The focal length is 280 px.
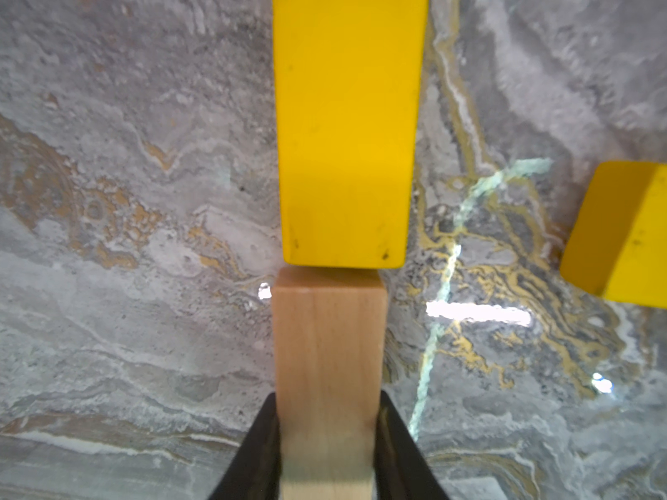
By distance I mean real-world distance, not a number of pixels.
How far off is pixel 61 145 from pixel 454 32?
107 mm

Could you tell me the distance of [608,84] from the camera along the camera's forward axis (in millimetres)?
67

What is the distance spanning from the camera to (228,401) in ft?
0.334

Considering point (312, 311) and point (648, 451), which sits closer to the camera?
point (312, 311)

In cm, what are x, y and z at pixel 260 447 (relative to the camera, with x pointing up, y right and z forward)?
(-4.6, -1.8, 7.0)

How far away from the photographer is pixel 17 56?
0.231ft

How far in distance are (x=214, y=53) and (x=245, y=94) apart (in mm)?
11

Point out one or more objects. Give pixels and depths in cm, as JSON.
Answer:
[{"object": "yellow stem bar", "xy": [347, 129], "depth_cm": 5.9}, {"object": "tan bar", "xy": [329, 338], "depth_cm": 7.3}]

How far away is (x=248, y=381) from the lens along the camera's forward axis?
98 millimetres

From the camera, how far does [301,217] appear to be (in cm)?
6.5

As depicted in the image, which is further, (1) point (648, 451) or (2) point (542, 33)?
(1) point (648, 451)

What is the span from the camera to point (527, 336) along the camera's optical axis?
0.288 ft

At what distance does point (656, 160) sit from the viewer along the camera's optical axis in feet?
0.234

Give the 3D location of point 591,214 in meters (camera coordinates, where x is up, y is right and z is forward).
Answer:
(0.008, 0.064, 0.071)

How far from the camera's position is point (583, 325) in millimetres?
86

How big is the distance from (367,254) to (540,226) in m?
0.050

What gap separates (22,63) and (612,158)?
15.4cm
